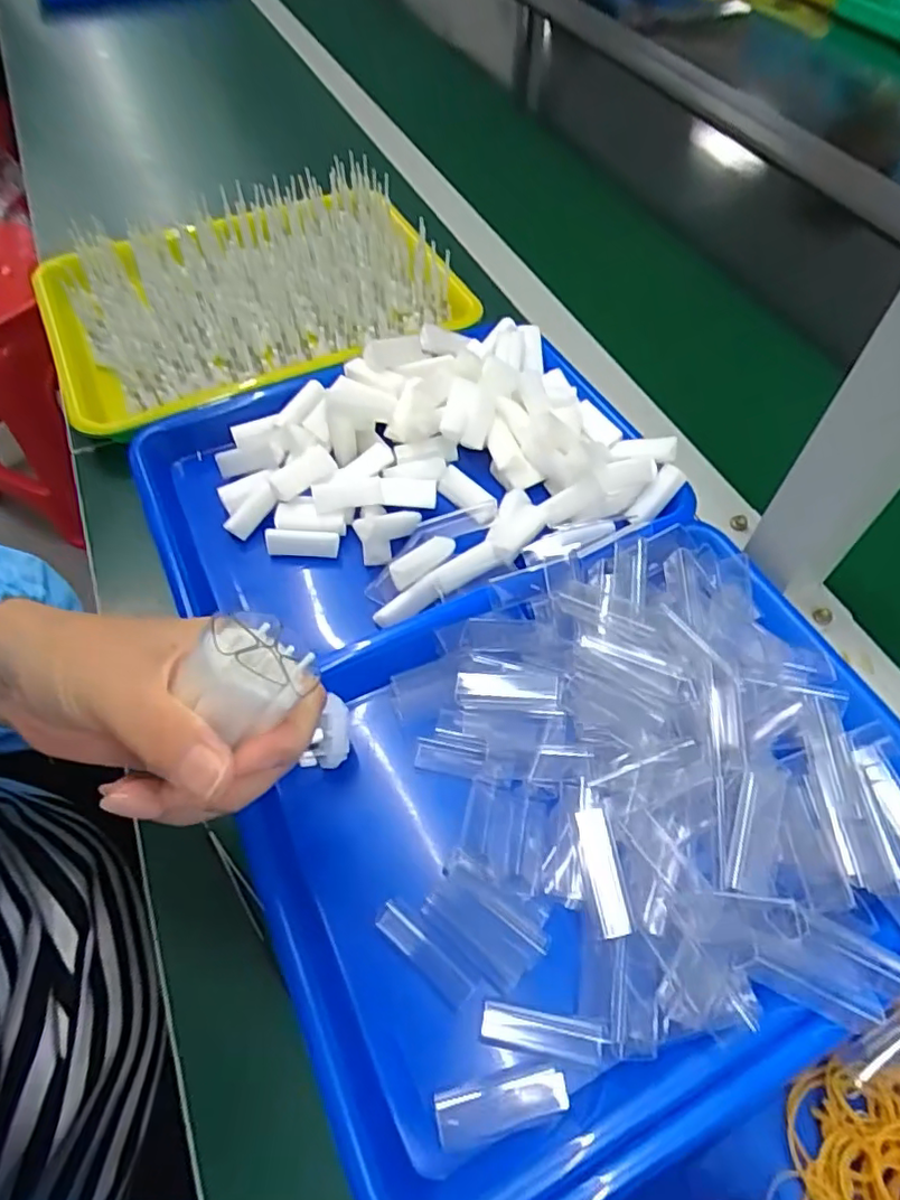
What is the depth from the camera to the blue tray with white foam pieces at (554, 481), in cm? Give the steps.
Edges: (181, 609), (672, 440)
Real span parallel to the image plane ≈ 35.5 cm
Apparent span = √((672 - 181)² + (609 - 440)²) = 519 px
Focal length ≈ 650 px
Distance from the camera = focal length × real span / apparent span = 650 × 35.5 / 519 = 44.5 cm
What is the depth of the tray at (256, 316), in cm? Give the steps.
Edges: (56, 375), (445, 257)
Real span parallel to the image plane ≈ 34.4 cm
Apparent span = √((445 - 56)² + (375 - 257)²) = 407 px
Distance from the camera = focal length × real span / apparent span = 650 × 34.4 / 407 = 54.9 cm
